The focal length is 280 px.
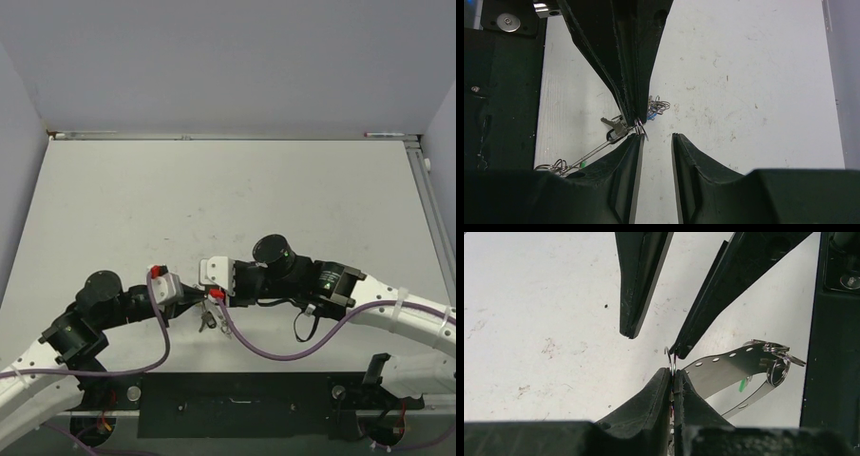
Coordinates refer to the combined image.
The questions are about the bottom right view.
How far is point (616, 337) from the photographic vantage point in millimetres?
409

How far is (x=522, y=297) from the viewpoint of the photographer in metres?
0.487

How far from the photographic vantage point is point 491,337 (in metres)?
0.452

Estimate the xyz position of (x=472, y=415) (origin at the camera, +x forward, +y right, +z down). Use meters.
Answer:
(0.383, -0.249, 0.095)

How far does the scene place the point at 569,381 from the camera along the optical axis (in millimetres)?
384

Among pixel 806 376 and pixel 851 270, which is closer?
pixel 806 376

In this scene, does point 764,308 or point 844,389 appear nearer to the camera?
point 844,389

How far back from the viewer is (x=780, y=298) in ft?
1.299

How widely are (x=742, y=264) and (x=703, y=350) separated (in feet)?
0.901

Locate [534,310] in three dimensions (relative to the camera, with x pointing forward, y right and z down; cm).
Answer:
(46.6, -20.5, -5.4)

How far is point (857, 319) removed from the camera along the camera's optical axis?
353 millimetres

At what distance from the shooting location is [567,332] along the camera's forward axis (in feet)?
1.408

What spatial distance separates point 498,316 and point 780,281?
45.6 cm

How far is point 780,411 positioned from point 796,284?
203 millimetres

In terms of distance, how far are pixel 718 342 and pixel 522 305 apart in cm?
33.1

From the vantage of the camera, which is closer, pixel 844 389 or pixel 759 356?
pixel 759 356

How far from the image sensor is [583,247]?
535mm

